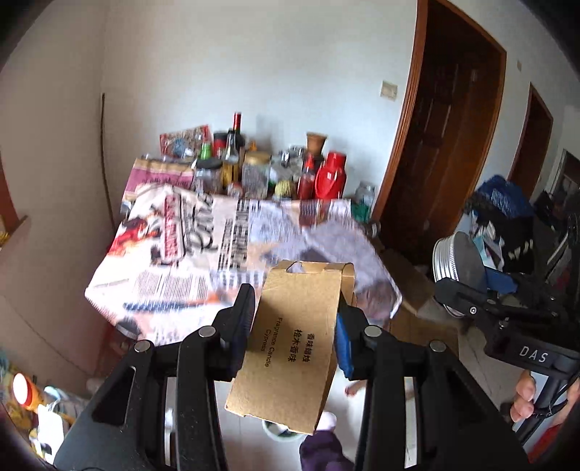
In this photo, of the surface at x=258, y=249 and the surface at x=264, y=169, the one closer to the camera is the surface at x=258, y=249.
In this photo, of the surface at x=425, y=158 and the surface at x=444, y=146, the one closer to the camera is the surface at x=444, y=146.
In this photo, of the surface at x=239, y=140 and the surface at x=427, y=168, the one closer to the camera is the surface at x=239, y=140.
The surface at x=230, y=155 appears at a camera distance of 75.5 cm.
